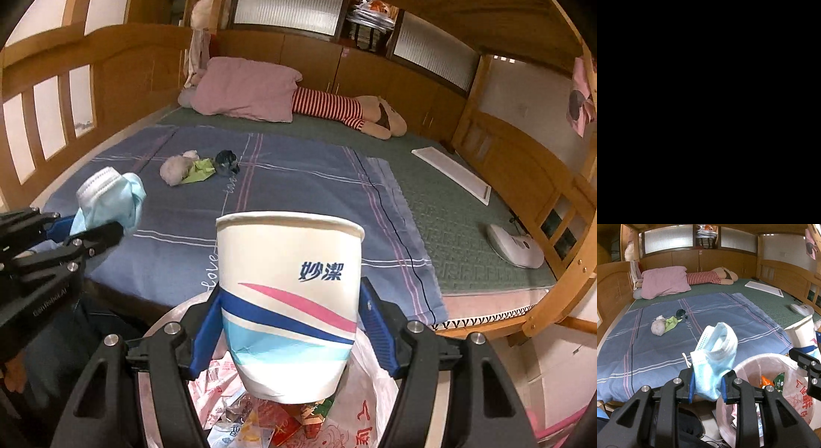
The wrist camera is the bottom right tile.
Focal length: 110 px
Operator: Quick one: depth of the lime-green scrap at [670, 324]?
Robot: Roughly 47.5 centimetres
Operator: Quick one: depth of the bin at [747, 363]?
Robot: Roughly 26.0 centimetres
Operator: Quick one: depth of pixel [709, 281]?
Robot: Roughly 113.3 centimetres
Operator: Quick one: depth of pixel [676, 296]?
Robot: Roughly 82.1 centimetres
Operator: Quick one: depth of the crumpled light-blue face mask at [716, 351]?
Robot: Roughly 8.9 centimetres
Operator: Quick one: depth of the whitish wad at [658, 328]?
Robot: Roughly 41.9 centimetres
